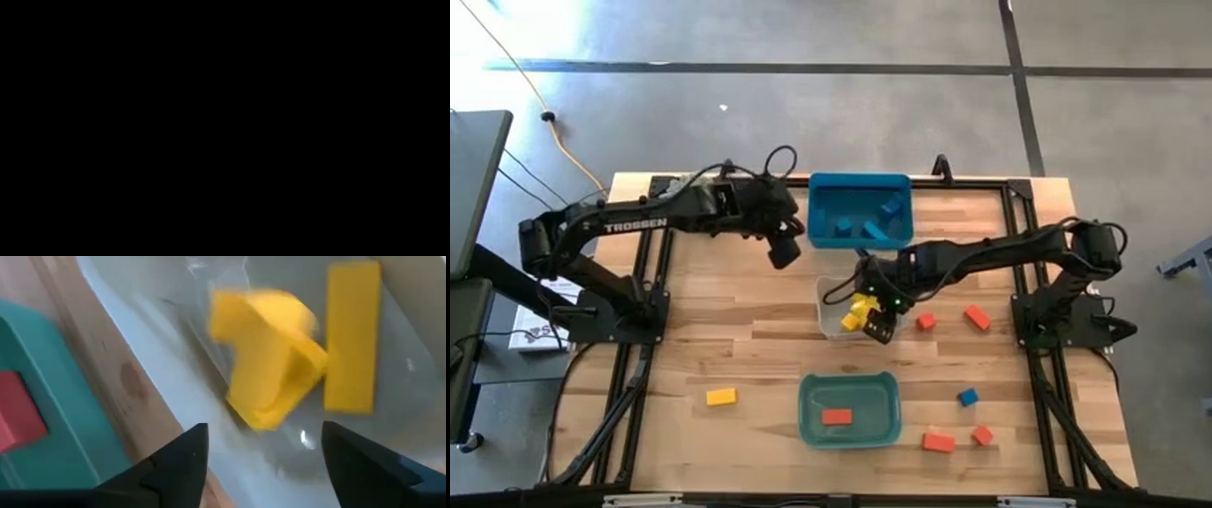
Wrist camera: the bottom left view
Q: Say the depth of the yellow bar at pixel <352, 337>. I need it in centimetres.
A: about 15.7 cm
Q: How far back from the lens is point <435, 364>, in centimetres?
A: about 16.3 cm
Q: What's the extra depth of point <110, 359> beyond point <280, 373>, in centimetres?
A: about 7.9 cm
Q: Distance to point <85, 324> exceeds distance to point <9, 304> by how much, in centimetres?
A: about 3.2 cm
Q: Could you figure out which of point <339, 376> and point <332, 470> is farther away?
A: point <339, 376>
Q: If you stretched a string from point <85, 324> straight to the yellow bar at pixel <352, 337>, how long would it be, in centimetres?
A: about 20.4 cm
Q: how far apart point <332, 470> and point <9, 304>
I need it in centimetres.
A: about 22.8 cm
